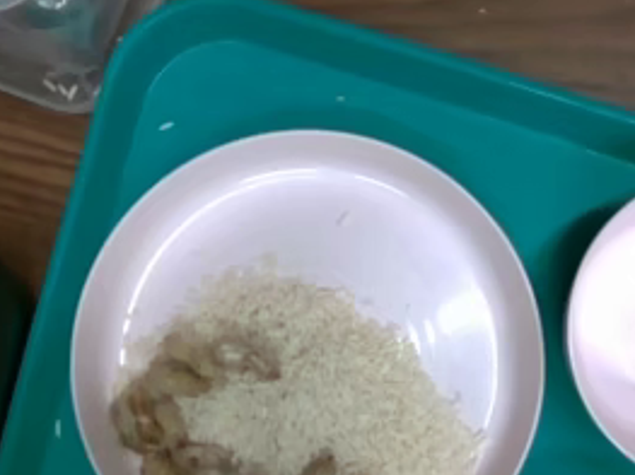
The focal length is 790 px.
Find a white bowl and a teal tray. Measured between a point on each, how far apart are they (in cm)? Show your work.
White bowl: pixel (322, 203), depth ≈ 32.2 cm
Teal tray: pixel (235, 66), depth ≈ 32.3 cm
Difference across the image ≈ 6.8 cm
Depth difference = 32.3 − 32.2 = 0.1 cm
Straight-line distance = √(difference across the image² + depth difference²) = √(6.8² + 0.1²) = 6.8 cm
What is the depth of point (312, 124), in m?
0.327
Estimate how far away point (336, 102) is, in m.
0.327
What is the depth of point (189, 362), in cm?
31.3
